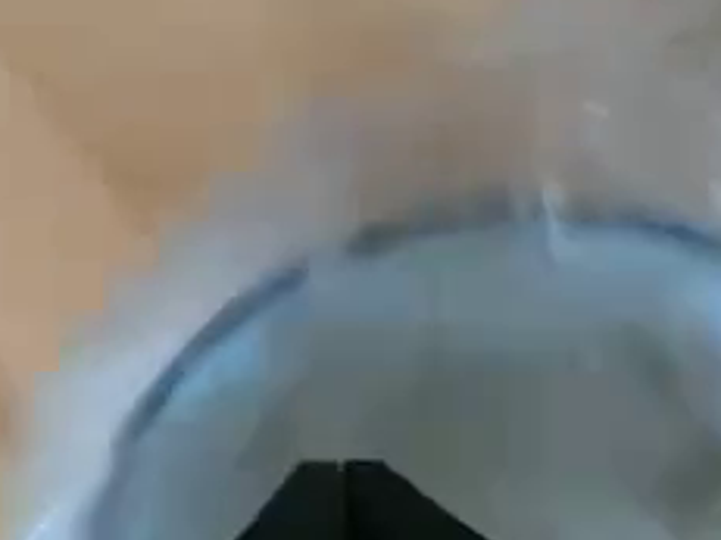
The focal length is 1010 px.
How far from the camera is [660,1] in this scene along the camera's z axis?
0.188m

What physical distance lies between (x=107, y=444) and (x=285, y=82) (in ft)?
0.271

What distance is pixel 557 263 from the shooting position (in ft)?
0.632

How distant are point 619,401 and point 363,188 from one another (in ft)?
0.206

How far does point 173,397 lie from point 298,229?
0.043 m

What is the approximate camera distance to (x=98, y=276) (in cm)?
20.1

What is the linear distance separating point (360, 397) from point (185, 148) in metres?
0.059

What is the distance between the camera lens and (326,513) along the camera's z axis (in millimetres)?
89

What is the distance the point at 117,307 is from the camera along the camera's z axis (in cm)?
20.2

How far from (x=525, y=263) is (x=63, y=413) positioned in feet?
0.324

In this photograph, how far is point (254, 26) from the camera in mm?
191

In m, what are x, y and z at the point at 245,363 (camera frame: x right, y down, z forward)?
(-0.023, 0.019, 0.198)

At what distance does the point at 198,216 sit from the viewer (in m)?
0.198

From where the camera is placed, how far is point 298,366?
7.78 inches

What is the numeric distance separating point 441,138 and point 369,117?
1.4 centimetres

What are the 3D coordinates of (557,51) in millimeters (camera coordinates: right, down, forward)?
(35, -39, 190)

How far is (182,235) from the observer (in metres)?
0.199

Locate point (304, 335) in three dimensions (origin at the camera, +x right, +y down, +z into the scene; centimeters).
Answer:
(-1.1, 1.3, 19.7)
